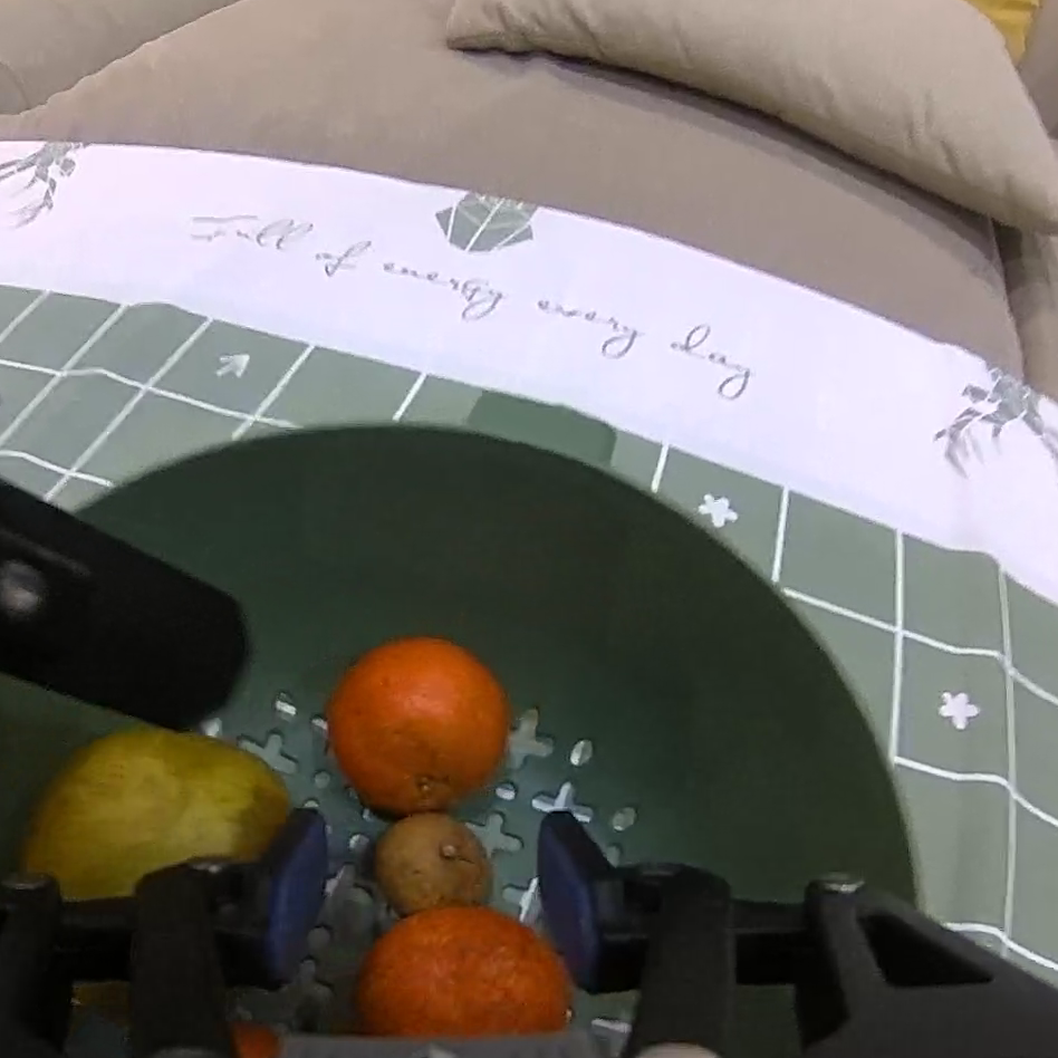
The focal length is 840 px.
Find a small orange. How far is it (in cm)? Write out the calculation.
Position in the image: (419, 717)
Edge pixels: (343, 770), (494, 676)
Apparent span = √((494 - 343)² + (770 - 676)²) = 178 px
Physical span ≈ 4.1 cm
Depth = focal length × physical span / apparent span = 840 × 4.1 / 178 = 19.3 cm
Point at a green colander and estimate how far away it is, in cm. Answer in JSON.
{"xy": [679, 712], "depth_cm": 19.0}
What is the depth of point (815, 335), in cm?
34.0
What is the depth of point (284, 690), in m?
0.22
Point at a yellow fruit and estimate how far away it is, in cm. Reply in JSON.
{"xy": [140, 802], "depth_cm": 15.1}
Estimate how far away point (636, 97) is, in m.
0.45
